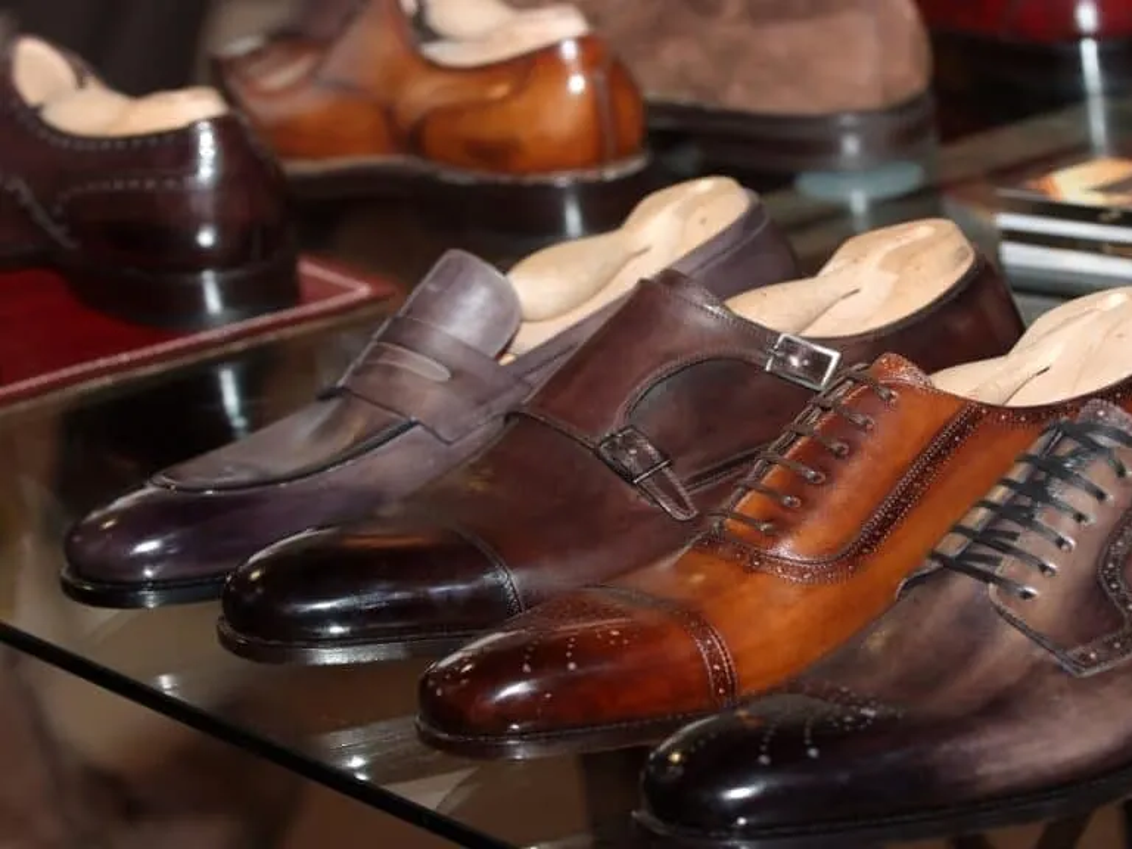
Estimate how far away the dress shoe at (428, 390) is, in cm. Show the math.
Edge pixels: (59, 583), (755, 192)
Actual size across the view ≈ 26.9 cm
Apparent size = √((755 - 59)² + (583 - 192)²) = 798 px
Focal length ≈ 4070 px
Distance from the camera = focal length · actual size / apparent size = 4070 · 26.9 / 798 = 137.2 cm
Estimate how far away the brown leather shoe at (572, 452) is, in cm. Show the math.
Edge pixels: (275, 659), (975, 246)
Actual size across the view ≈ 25.7 cm
Apparent size = √((975 - 275)² + (659 - 246)²) = 813 px
Distance from the camera = focal length · actual size / apparent size = 4070 · 25.7 / 813 = 128.7 cm
